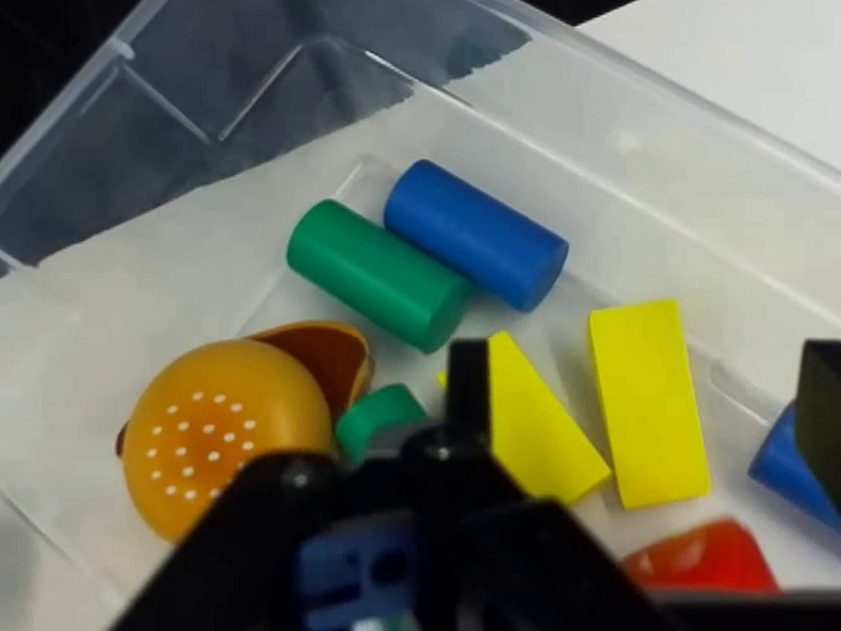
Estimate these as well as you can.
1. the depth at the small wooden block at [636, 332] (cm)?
29.1 cm.
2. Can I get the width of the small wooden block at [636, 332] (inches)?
I'd estimate 1.1 in.
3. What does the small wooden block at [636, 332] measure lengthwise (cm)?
Around 6.2 cm long.
